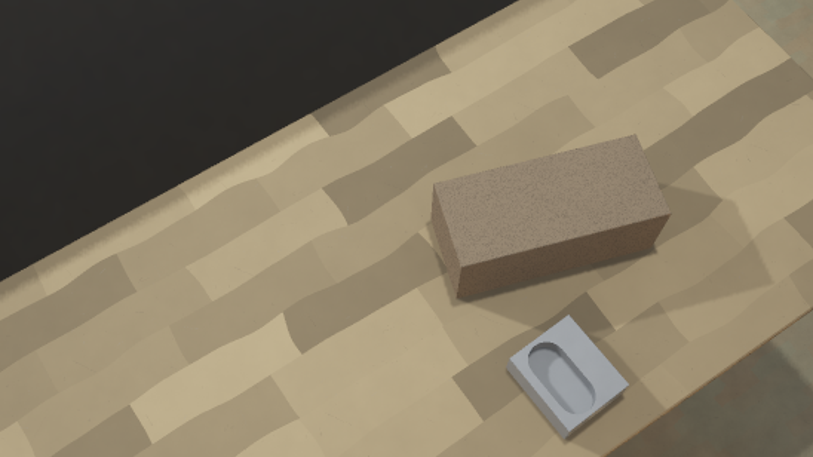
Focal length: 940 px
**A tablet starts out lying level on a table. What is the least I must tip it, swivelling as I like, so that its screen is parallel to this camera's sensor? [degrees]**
25

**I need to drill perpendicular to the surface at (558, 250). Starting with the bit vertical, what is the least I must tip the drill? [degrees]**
89

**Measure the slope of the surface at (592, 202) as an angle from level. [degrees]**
0

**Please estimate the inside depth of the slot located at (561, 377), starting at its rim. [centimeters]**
1.9

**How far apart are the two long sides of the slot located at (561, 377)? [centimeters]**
4.3

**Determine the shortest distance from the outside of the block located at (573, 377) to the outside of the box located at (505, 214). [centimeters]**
6.4

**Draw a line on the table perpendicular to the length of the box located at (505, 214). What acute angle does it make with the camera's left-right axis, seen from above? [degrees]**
73

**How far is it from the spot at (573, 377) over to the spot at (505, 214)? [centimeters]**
19.6

